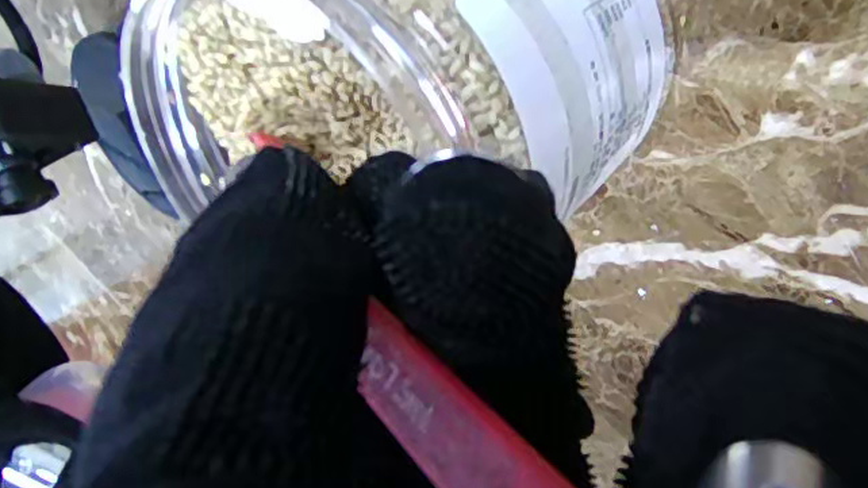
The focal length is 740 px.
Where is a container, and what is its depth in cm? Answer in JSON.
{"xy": [437, 22], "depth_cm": 11.9}
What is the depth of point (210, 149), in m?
0.146
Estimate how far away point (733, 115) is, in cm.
17.9
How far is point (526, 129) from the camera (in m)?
0.128
